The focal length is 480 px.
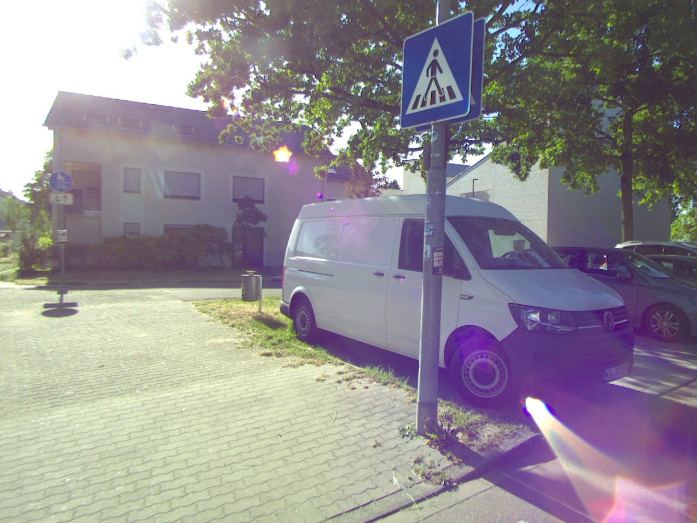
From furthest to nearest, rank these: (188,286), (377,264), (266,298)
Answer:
(188,286) > (266,298) > (377,264)

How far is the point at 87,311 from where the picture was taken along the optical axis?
9334mm

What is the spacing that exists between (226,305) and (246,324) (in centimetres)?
199

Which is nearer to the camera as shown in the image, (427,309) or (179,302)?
(427,309)

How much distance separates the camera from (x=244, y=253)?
94.6 feet

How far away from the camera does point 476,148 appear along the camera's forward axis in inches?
674

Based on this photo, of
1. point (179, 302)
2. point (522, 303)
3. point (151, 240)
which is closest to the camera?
point (522, 303)

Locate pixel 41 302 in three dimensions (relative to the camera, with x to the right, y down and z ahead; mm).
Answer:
(-6468, 812, 10456)

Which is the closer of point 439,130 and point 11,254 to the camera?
point 439,130

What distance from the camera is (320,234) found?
7153mm

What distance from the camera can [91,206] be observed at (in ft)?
91.6

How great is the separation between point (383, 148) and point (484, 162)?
2867 centimetres

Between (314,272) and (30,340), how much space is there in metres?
3.95

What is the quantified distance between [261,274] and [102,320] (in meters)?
2.74

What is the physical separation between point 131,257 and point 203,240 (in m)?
4.74

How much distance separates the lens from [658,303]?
796 centimetres

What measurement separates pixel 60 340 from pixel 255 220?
65.8 ft

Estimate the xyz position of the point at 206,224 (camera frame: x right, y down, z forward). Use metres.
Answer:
(-7.31, -1.82, 24.95)

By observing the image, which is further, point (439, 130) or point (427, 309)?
point (427, 309)

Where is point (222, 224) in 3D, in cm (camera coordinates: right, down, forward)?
(-726, -208, 2810)

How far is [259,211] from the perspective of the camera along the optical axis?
26.3 meters

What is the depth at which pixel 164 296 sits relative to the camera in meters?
11.6

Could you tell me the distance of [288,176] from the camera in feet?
97.0
